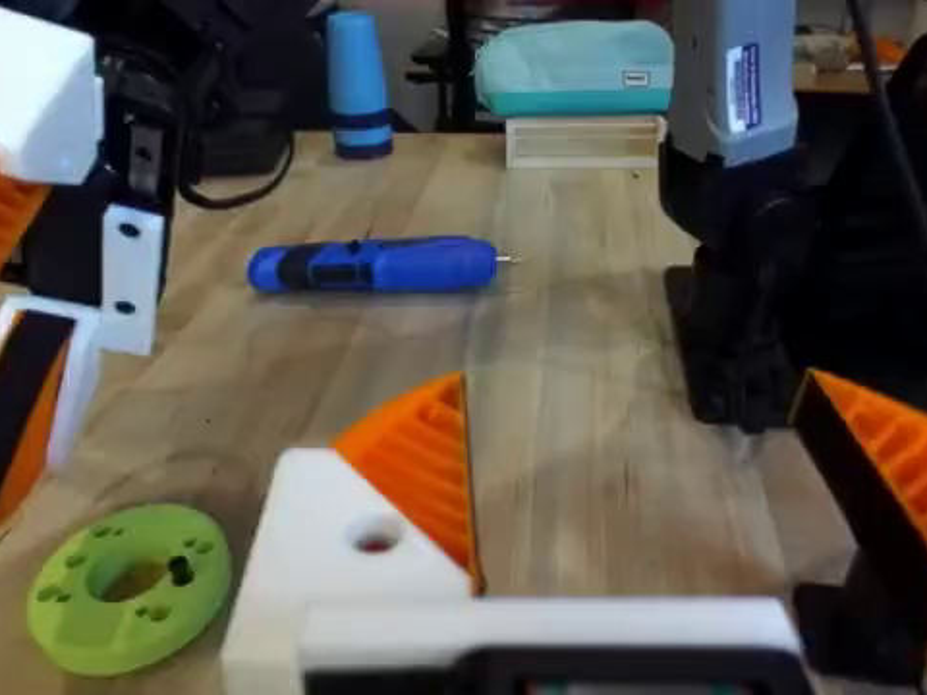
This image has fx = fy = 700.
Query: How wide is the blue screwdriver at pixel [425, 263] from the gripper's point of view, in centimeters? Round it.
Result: That'd be about 4 cm.
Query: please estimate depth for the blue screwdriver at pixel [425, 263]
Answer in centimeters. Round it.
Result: Close to 56 cm.
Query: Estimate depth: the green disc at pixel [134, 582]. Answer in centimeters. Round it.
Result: Roughly 35 cm.
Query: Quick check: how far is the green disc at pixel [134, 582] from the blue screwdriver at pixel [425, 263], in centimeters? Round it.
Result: My estimate is 31 cm.
